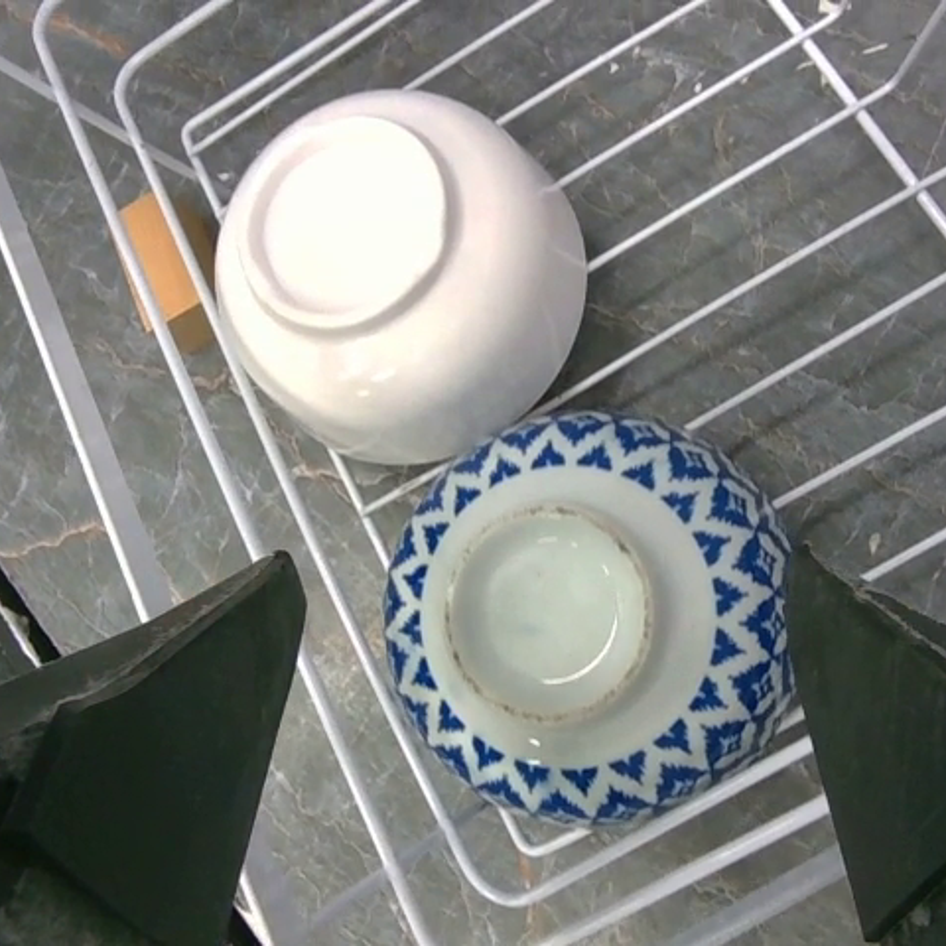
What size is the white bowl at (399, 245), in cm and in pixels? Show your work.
Physical span ≈ 9.9 cm
Opposite edges: (267, 149), (533, 404)
Apparent span = √((533 - 267)² + (404 - 149)²) = 368 px
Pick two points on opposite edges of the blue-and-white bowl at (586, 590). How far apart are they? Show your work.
Physical span ≈ 9.9 cm
Opposite edges: (580, 412), (593, 824)
Apparent span = √((593 - 580)² + (824 - 412)²) = 412 px
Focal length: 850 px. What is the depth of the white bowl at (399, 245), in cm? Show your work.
Distance from the camera = focal length × physical span / apparent span = 850 × 9.9 / 368 = 22.9 cm
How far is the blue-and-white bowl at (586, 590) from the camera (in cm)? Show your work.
Distance from the camera = focal length × physical span / apparent span = 850 × 9.9 / 412 = 20.4 cm
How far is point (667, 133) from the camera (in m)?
0.29
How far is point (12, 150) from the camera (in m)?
0.35
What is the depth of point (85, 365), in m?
0.32
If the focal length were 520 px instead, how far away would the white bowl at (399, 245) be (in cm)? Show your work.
Distance from the camera = focal length × physical span / apparent span = 520 × 9.9 / 368 = 14.0 cm
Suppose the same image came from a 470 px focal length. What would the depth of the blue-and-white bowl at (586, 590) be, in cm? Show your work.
Distance from the camera = focal length × physical span / apparent span = 470 × 9.9 / 412 = 11.3 cm
